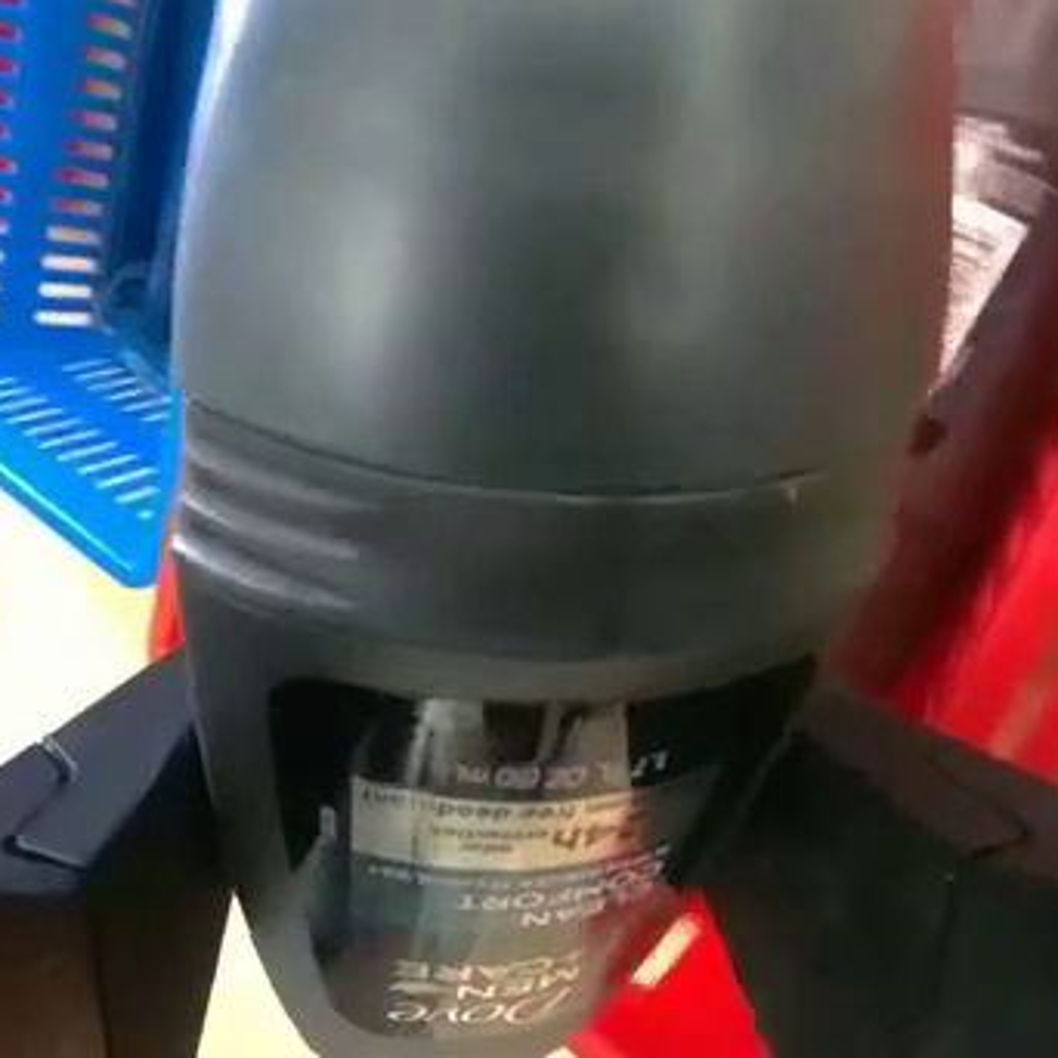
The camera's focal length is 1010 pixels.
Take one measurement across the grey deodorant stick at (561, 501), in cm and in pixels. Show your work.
Actual size ≈ 4.7 cm
Endpoints: (180, 501), (892, 501)
Size in pixels = 892 - 180 = 712 px
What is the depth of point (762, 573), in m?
0.063
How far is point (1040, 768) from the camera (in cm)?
8.7
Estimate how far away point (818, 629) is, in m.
0.068
